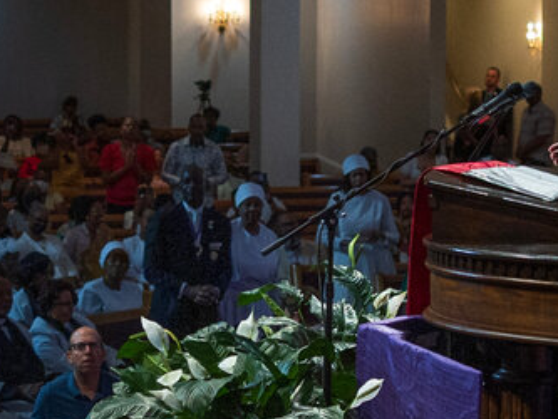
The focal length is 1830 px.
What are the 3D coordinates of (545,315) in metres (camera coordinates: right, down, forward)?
(0.57, 0.23, 4.01)

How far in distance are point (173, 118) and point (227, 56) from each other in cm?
92

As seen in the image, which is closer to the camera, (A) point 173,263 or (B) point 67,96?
(A) point 173,263

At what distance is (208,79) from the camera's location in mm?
20138

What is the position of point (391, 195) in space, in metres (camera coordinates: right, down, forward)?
(0.80, -0.10, 13.39)

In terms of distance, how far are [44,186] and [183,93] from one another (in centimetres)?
754

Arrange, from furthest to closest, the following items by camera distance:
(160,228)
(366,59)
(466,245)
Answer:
(366,59), (160,228), (466,245)

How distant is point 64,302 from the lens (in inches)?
348

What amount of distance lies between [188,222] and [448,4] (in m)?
10.3

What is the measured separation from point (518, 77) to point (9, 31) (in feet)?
18.5

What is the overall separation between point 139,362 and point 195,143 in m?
8.21

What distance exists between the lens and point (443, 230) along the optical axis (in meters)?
4.48

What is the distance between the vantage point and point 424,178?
14.9 ft

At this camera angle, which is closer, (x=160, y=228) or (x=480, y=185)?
(x=480, y=185)

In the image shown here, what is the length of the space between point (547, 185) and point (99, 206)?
7.66 m

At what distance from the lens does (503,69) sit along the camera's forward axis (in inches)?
728

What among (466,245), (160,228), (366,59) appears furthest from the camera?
(366,59)

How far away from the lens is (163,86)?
19.7 metres

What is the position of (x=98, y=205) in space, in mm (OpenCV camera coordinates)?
(-1169, -28, 11837)

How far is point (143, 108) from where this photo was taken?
1972 centimetres

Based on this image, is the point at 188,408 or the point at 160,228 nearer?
the point at 188,408

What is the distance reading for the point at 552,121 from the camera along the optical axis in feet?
52.8

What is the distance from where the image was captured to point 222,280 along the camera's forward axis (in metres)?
10.1
